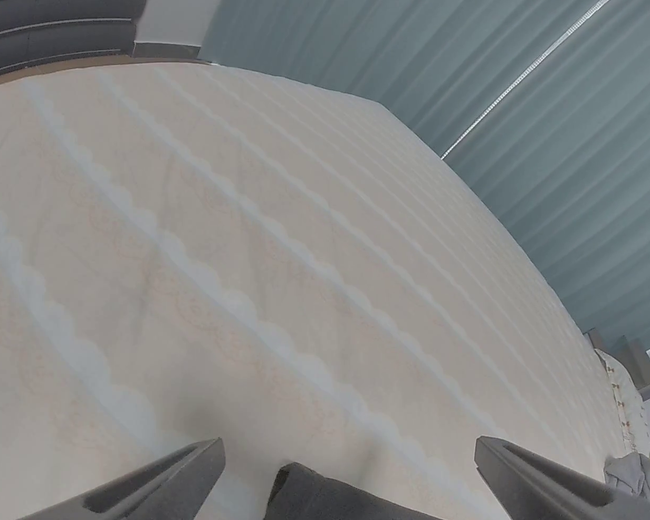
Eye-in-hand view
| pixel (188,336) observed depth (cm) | 12 |
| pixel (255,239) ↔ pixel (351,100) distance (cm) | 73 |
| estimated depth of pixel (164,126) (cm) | 23 |
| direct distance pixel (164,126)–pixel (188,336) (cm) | 21 |
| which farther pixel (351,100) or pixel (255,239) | pixel (351,100) |
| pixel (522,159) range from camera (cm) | 106 |
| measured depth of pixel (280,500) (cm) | 9 |
